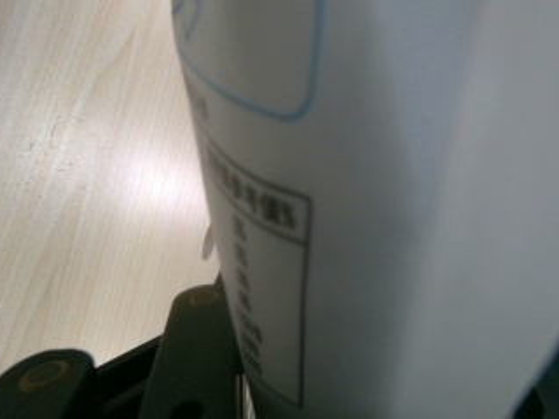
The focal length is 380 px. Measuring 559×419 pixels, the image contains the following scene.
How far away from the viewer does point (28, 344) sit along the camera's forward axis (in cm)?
20.4

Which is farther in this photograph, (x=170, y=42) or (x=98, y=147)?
(x=170, y=42)

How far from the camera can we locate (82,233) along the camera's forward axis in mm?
229

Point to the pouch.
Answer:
(434, 191)

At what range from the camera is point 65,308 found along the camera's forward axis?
22.8cm

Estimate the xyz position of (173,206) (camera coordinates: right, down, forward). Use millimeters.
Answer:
(-95, -2, 358)

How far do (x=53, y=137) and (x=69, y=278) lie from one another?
83 mm

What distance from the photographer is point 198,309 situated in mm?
76

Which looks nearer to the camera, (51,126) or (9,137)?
(9,137)

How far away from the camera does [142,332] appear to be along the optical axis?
0.353 metres

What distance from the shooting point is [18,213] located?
17.7 centimetres

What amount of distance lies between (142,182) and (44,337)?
0.116m

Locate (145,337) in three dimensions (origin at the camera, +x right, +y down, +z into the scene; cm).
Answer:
(-12.2, 11.9, 36.3)

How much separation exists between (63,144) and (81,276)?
84mm

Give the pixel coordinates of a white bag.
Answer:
(470, 191)

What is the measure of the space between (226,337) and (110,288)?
23.6cm

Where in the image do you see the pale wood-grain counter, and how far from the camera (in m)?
[58, 191], 0.200 m

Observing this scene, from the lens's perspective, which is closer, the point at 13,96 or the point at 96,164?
the point at 13,96

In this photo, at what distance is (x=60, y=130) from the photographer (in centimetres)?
19.0

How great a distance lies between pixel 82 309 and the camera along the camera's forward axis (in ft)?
0.808
